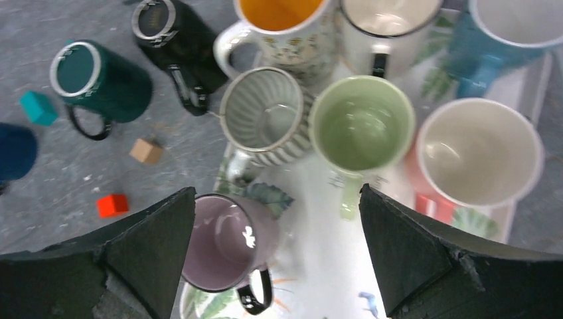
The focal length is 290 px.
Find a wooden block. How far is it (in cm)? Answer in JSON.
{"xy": [147, 151], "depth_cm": 37.3}
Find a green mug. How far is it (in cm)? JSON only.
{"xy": [362, 119], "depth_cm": 32.9}
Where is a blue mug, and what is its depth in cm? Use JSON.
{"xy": [509, 30], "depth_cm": 23.2}
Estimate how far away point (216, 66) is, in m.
0.352
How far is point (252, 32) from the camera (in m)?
0.256
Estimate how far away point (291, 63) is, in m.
0.290
